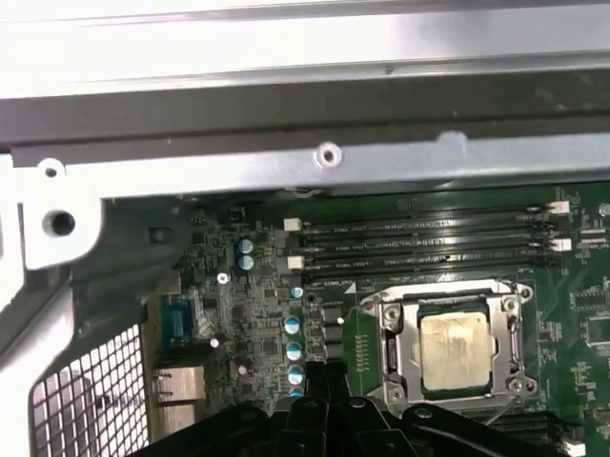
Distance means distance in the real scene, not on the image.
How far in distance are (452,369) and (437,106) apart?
0.187m

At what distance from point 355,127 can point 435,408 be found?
0.086m

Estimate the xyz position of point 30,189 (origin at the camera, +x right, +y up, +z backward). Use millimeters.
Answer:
(-50, 8, -68)

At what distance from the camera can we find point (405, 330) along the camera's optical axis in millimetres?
214

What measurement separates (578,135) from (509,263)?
16.9 cm

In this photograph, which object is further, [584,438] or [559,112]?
[584,438]

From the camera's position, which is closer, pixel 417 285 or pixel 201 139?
pixel 201 139

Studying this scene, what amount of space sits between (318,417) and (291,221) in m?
0.112

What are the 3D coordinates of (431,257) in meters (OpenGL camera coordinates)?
(0.074, -0.014, -0.219)

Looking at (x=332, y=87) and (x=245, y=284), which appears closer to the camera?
(x=332, y=87)

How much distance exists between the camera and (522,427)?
0.221 m

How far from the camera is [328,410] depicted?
0.363 ft

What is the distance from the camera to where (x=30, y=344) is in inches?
3.29

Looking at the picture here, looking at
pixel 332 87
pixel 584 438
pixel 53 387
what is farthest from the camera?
pixel 584 438

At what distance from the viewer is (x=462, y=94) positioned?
68 mm

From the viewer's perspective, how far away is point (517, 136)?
7.0 cm

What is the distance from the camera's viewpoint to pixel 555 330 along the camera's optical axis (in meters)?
0.223

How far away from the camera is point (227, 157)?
6.8cm

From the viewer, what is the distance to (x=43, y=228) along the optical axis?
0.228 feet

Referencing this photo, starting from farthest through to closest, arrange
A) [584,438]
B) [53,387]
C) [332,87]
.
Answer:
1. [584,438]
2. [53,387]
3. [332,87]

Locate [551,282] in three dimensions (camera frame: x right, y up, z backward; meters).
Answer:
(0.148, -0.030, -0.223)

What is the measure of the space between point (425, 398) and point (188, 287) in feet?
0.494
